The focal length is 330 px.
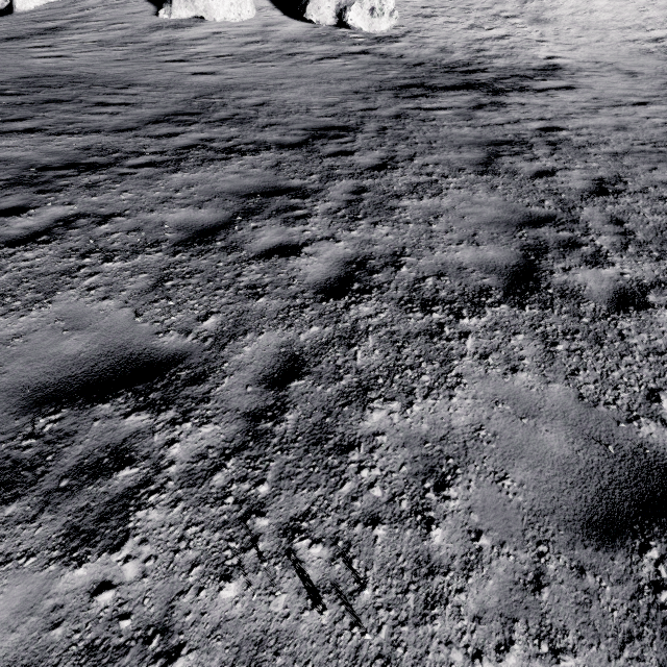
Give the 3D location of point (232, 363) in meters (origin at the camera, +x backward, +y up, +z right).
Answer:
(-2.94, -0.26, -0.89)

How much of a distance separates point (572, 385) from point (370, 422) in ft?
6.05

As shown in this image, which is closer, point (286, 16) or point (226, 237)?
point (226, 237)

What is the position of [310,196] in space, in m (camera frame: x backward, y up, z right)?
(-5.56, 2.29, -0.39)

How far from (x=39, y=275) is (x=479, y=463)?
4.83 metres

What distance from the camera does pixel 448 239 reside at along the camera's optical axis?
467 cm

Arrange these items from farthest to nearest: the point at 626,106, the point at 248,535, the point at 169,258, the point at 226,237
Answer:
the point at 626,106, the point at 226,237, the point at 169,258, the point at 248,535

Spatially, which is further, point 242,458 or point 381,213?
point 381,213

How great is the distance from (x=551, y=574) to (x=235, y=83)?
15001 millimetres

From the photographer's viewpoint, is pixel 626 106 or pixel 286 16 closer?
pixel 626 106

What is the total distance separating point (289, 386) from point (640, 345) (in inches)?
136

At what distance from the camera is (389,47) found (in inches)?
683

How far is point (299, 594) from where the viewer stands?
1.82 m

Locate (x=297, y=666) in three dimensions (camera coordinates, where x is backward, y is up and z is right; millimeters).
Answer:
(-1625, -1622, -175)

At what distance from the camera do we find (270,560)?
1924mm

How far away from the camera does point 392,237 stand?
4660 mm

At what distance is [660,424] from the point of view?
2.65 m

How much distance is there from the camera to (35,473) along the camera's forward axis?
2.22 meters

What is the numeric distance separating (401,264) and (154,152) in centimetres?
599

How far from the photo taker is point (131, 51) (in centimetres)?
1559

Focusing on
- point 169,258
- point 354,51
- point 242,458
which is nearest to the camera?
point 242,458

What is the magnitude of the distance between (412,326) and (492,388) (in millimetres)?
929

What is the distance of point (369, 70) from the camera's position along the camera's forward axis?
46.2ft
